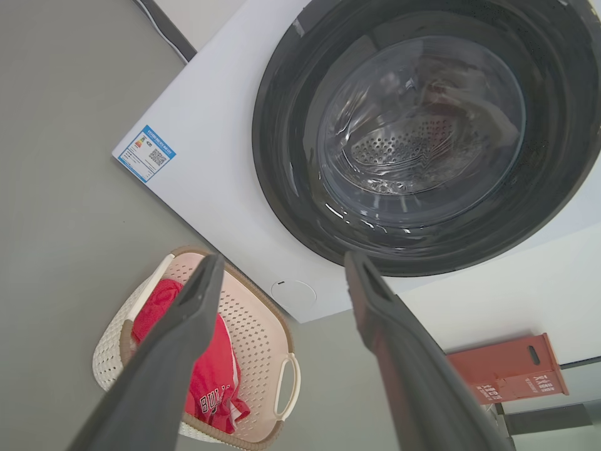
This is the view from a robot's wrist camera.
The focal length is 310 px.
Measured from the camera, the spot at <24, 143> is 444 millimeters away.
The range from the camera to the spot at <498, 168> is 467 millimeters.
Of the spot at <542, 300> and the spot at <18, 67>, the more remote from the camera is the spot at <542, 300>.
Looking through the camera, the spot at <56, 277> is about 415 millimeters away.
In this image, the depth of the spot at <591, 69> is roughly 349 millimeters.
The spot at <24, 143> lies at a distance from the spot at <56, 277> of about 225 millimeters.
